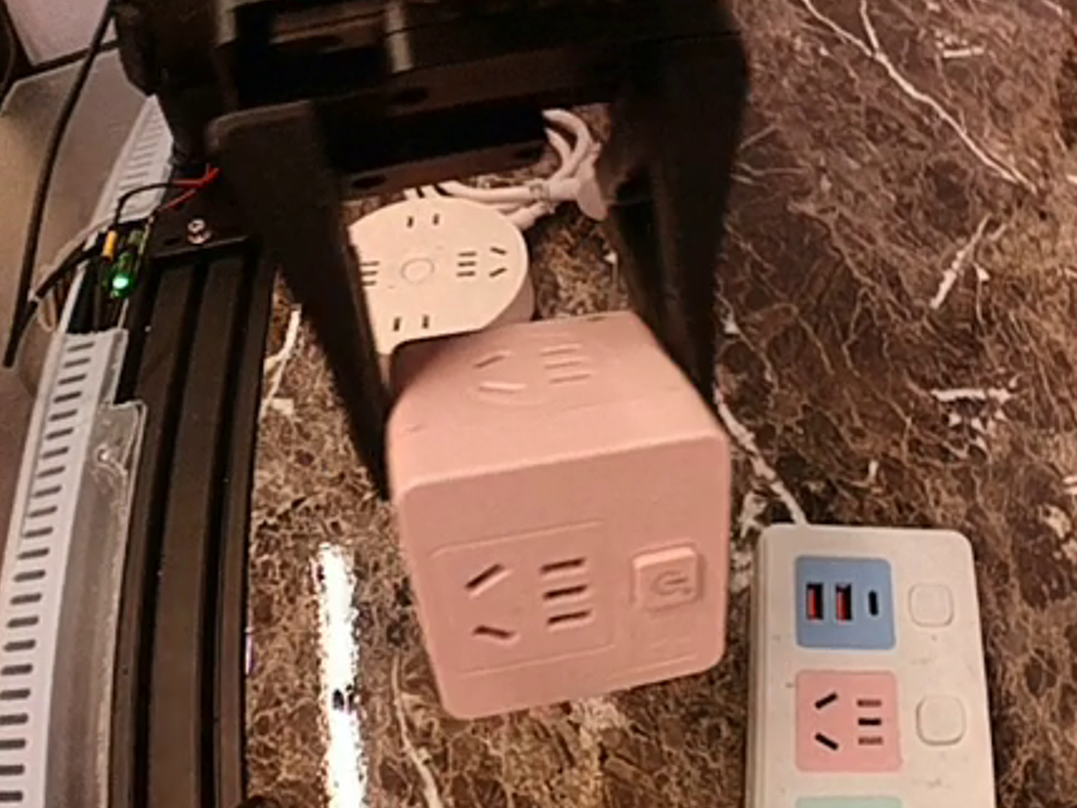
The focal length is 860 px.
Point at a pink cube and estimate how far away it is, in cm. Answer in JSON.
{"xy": [553, 513], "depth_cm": 14.5}
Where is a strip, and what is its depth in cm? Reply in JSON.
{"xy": [867, 804], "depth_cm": 24.2}
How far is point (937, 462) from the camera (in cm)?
35.1
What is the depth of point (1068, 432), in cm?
36.3
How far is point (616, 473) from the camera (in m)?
0.14
